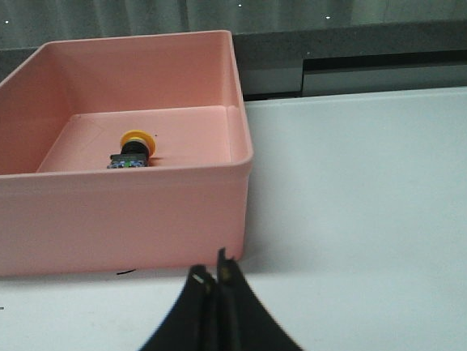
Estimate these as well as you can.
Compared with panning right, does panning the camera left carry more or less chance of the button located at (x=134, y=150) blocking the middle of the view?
more

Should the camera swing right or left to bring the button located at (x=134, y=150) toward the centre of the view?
left

